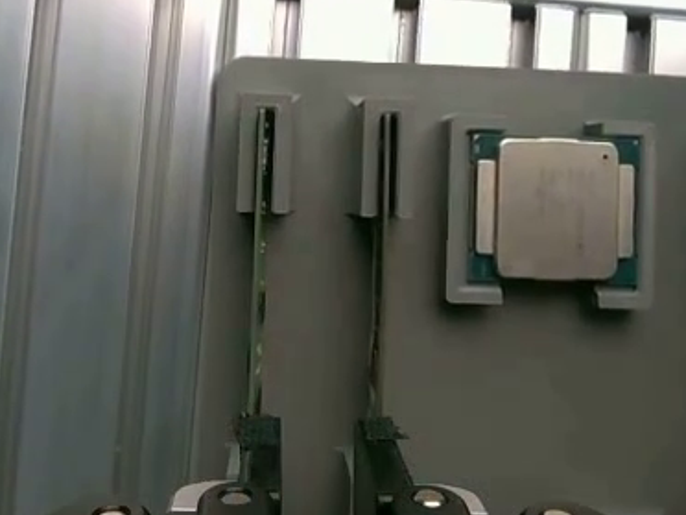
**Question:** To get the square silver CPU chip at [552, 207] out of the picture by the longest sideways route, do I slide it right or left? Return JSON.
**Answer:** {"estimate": "left"}

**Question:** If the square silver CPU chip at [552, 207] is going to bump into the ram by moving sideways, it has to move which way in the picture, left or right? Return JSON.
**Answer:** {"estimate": "left"}

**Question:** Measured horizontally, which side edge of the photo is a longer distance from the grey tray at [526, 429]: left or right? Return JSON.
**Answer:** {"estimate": "left"}

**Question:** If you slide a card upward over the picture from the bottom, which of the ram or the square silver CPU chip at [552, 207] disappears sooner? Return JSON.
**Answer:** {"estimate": "the ram"}

